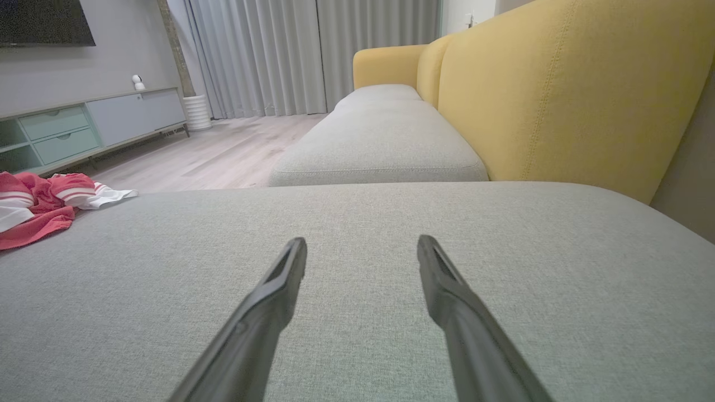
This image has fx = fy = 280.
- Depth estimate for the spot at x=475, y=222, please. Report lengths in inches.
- about 12.9 in
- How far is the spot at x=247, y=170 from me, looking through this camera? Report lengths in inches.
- about 70.5 in
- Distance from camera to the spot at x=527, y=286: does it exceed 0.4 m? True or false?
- false
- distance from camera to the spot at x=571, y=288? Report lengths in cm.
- about 23.3 cm
